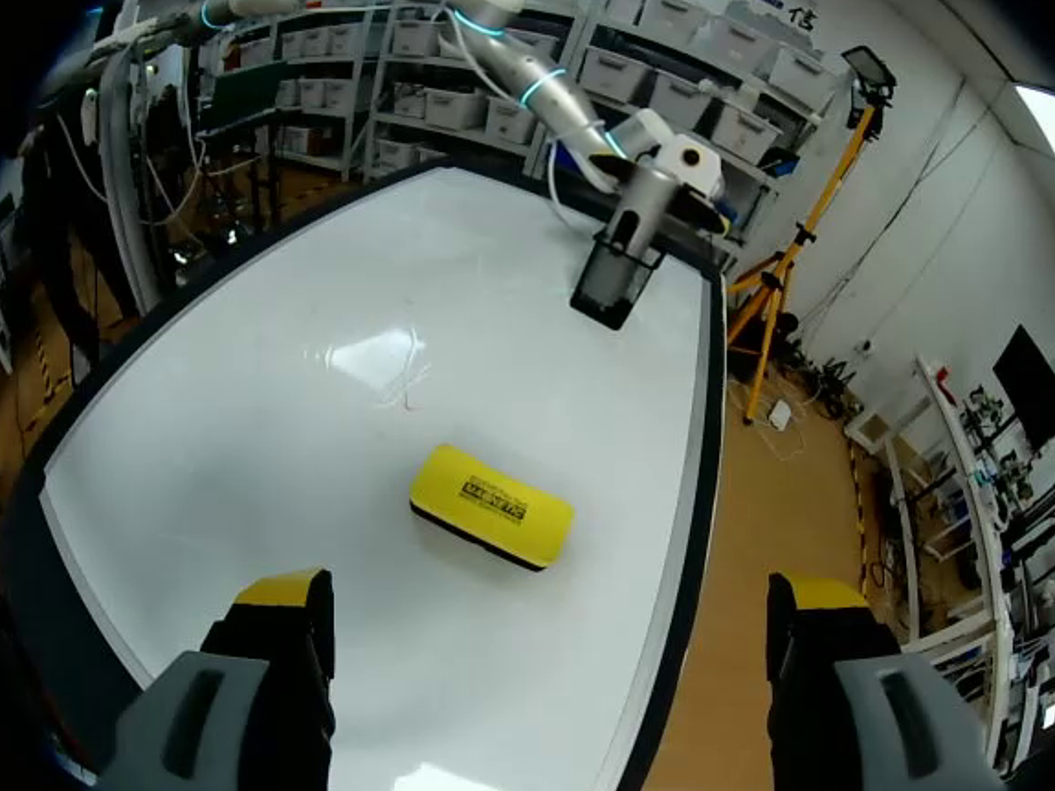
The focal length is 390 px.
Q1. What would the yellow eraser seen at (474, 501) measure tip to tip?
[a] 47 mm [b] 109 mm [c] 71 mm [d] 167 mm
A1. [b]

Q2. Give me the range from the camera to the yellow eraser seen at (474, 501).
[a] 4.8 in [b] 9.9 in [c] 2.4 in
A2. [b]

